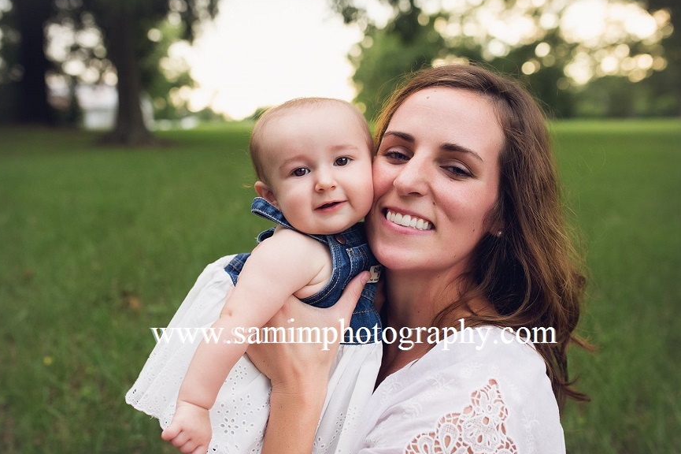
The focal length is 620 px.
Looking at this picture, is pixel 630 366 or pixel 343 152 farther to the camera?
pixel 630 366

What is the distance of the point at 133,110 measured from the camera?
56.6ft

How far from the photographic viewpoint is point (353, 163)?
1779 mm

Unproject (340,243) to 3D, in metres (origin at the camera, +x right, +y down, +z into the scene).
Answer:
(0.00, 0.05, 1.76)

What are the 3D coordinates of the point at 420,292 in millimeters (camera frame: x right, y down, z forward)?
(245, 201, 1892)

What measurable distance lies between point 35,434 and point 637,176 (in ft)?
37.5

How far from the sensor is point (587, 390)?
335cm

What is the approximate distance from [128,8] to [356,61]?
126 ft

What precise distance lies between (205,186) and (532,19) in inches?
841

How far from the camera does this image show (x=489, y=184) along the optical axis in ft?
5.73

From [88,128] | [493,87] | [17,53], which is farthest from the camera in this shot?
[88,128]

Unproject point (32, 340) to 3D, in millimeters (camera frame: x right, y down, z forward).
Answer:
(-1851, 684, 3700)

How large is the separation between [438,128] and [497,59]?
2866 centimetres

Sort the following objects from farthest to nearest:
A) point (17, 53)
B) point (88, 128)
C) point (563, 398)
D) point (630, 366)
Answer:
point (88, 128) > point (17, 53) > point (630, 366) > point (563, 398)

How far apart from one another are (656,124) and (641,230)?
3931 cm

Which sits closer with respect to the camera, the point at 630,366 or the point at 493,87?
the point at 493,87

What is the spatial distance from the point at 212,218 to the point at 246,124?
376cm

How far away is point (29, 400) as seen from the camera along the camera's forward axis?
3.07m

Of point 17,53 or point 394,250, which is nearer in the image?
point 394,250

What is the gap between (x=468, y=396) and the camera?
1332mm

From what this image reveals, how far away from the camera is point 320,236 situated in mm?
1739

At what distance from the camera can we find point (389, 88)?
2.68m

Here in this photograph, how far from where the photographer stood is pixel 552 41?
27454 mm
